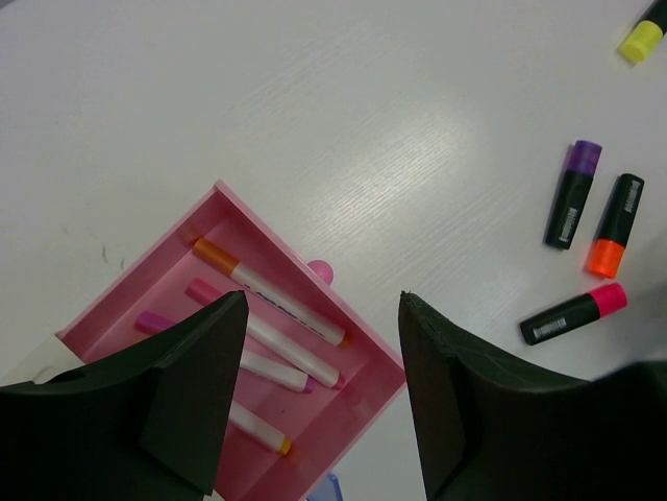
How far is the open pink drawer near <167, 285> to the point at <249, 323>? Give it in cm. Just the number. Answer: 6.0
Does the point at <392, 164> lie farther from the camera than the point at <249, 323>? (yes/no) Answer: Yes.
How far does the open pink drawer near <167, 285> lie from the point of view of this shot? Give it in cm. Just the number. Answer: 26.8
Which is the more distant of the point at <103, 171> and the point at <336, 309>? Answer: point at <103, 171>
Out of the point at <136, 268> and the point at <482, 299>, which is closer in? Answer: point at <136, 268>
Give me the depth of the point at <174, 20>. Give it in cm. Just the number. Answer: 35.7
